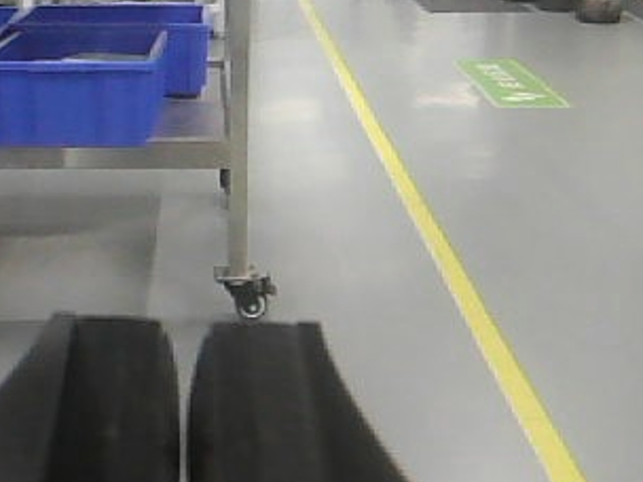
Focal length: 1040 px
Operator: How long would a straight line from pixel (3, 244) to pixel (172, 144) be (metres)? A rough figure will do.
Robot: About 0.7 metres apart.
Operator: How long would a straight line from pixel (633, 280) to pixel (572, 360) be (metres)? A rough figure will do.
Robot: About 0.4 metres apart.
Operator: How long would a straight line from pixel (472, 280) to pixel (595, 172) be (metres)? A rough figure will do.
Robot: About 0.9 metres apart.
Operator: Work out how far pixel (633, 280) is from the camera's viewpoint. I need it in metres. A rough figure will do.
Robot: Pixel (633, 280) sits about 2.5 metres away.
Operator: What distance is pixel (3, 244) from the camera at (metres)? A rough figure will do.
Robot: Roughly 2.5 metres.
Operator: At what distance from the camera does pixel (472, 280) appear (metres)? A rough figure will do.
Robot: About 2.5 metres.
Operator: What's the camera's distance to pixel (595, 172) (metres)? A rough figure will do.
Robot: It's roughly 3.2 metres from the lens.
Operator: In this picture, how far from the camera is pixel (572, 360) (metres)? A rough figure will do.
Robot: Estimated at 2.1 metres.
